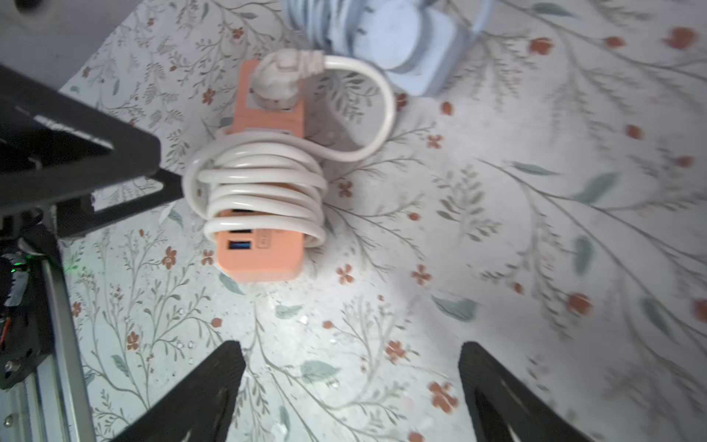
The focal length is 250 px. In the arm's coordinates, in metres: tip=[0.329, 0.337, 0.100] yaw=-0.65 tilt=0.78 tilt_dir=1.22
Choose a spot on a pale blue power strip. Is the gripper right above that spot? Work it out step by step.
Pale blue power strip: pixel (396, 34)
Where the gripper would land: (384, 328)
Error right in the image ≈ 0.022 m
Error up in the image ≈ 0.166 m
Image right, in the arm's axes = (cos(yaw), sin(yaw)) = (cos(-0.65), sin(-0.65)) = (0.796, -0.605)
Image up, in the arm's axes = (-sin(yaw), cos(yaw)) = (0.605, 0.796)
Move = error right × image right + error up × image up = 0.022 × (0.796, -0.605) + 0.166 × (0.605, 0.796) = (0.118, 0.119) m
Target = tip + move = (0.329, 0.337) + (0.118, 0.119) = (0.447, 0.456) m
Length of the move = √(0.118² + 0.119²) = 0.168 m
Lined up (within 0.02 m)? 0.168 ≥ 0.02, so no
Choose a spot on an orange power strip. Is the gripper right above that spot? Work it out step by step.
Orange power strip: pixel (259, 255)
Where the gripper would land: (384, 328)
Error right in the image ≈ -0.066 m
Error up in the image ≈ 0.042 m
Image right, in the arm's axes = (cos(yaw), sin(yaw)) = (cos(-0.65), sin(-0.65)) = (0.796, -0.605)
Image up, in the arm's axes = (-sin(yaw), cos(yaw)) = (0.605, 0.796)
Move = error right × image right + error up × image up = -0.066 × (0.796, -0.605) + 0.042 × (0.605, 0.796) = (-0.027, 0.073) m
Target = tip + move = (0.329, 0.337) + (-0.027, 0.073) = (0.302, 0.410) m
Length of the move = √((-0.027)² + 0.073²) = 0.078 m
Lined up (within 0.02 m)? 0.078 ≥ 0.02, so no
